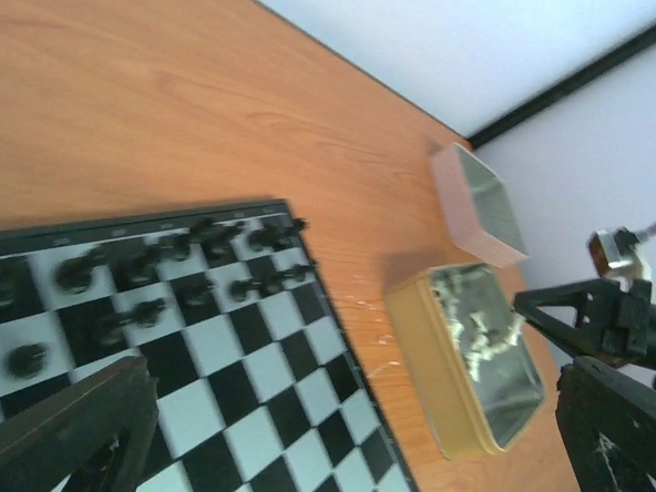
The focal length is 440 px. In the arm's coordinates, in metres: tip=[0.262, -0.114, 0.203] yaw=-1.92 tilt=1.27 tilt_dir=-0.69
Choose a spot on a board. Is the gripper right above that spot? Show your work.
Board: at (222, 348)
Where the gripper would land: (56, 486)
Error right in the picture ≈ 0.059 m
Error up in the picture ≈ 0.081 m
Picture right, in the arm's axes = (cos(yaw), sin(yaw)) = (cos(-1.92), sin(-1.92)) = (-0.342, -0.940)
Picture up, in the arm's axes = (-sin(yaw), cos(yaw)) = (0.940, -0.342)
Move = error right × picture right + error up × picture up = 0.059 × (-0.342, -0.940) + 0.081 × (0.940, -0.342) = (0.056, -0.083) m
Target = tip + move = (0.262, -0.114) + (0.056, -0.083) = (0.318, -0.197) m
Length of the move = √(0.056² + (-0.083)²) = 0.100 m
Lined up (within 0.02 m)? 0.100 ≥ 0.02, so no
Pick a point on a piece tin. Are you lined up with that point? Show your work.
Piece tin: at (443, 403)
Where the gripper would land: (56, 486)
Error right in the picture ≈ 0.294 m
Error up in the picture ≈ 0.099 m
Picture right, in the arm's axes = (cos(yaw), sin(yaw)) = (cos(-1.92), sin(-1.92)) = (-0.342, -0.940)
Picture up, in the arm's axes = (-sin(yaw), cos(yaw)) = (0.940, -0.342)
Move = error right × picture right + error up × picture up = 0.294 × (-0.342, -0.940) + 0.099 × (0.940, -0.342) = (-0.007, -0.310) m
Target = tip + move = (0.262, -0.114) + (-0.007, -0.310) = (0.255, -0.424) m
Length of the move = √((-0.007)² + (-0.310)²) = 0.310 m
Lined up (within 0.02 m)? 0.310 ≥ 0.02, so no
